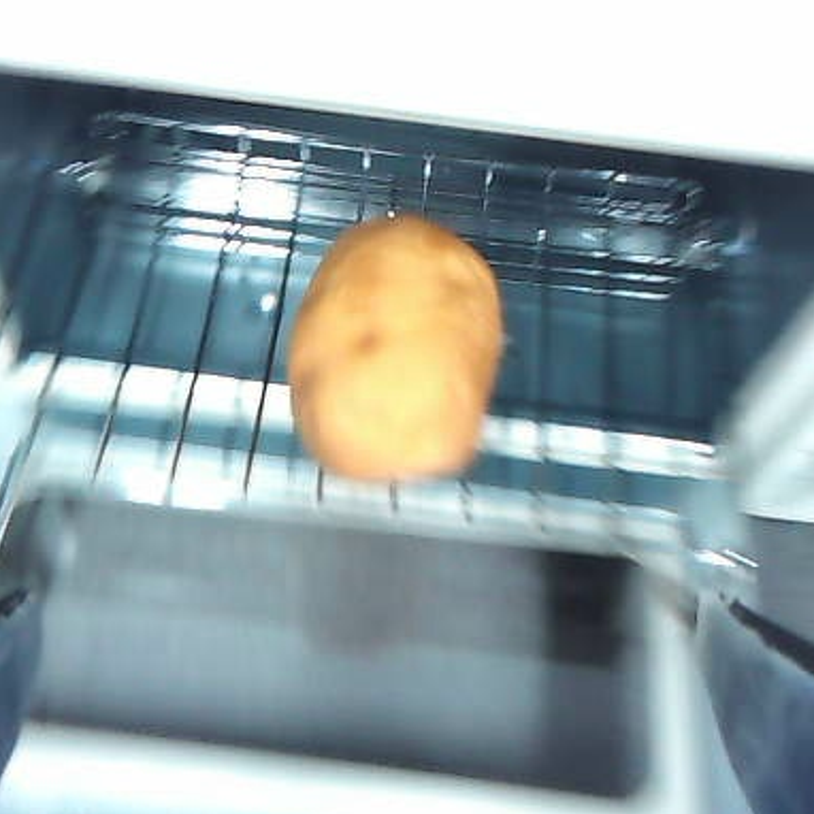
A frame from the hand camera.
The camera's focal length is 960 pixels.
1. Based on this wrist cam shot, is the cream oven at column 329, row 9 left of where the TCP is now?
yep
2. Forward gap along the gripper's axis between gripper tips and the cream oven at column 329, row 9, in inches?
4.9 in
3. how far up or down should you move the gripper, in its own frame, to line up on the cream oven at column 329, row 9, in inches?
3.2 in up
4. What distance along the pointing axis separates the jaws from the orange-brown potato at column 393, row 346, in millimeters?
134 mm
